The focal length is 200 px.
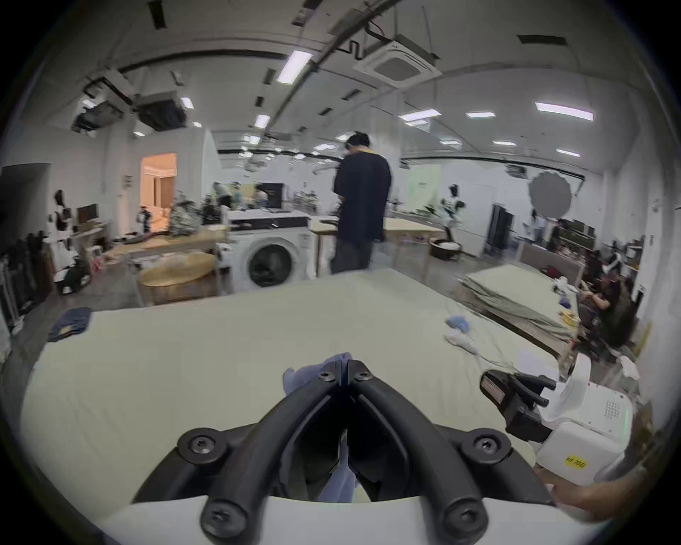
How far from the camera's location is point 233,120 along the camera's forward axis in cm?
606.5

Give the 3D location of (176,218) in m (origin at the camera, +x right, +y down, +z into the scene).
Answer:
(-1.186, -0.392, 1.104)

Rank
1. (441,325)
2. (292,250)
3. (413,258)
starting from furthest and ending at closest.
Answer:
(413,258) → (292,250) → (441,325)

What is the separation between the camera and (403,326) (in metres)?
0.72

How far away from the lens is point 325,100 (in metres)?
6.32

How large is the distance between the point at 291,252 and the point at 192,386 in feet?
3.87

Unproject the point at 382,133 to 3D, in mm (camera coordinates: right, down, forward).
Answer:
(1440, -4772, 5772)

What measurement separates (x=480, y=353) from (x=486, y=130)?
344.11 inches

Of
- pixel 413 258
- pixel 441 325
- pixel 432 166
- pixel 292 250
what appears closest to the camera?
pixel 441 325

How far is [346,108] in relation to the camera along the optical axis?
22.737ft

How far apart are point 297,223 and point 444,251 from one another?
127.86 inches

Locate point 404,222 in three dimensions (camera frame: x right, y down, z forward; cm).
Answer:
(83.2, -66.3, 251.8)

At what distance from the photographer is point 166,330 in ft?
1.74

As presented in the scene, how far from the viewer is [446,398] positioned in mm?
419

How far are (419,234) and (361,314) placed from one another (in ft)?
5.45

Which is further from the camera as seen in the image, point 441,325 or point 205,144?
point 205,144

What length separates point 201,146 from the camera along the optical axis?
400.0 centimetres

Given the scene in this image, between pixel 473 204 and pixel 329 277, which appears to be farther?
pixel 473 204

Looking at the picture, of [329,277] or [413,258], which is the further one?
[413,258]

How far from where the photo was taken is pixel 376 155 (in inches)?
50.01

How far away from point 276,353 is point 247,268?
3.126 ft

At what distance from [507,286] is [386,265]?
6.185ft

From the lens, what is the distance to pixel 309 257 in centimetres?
156.3
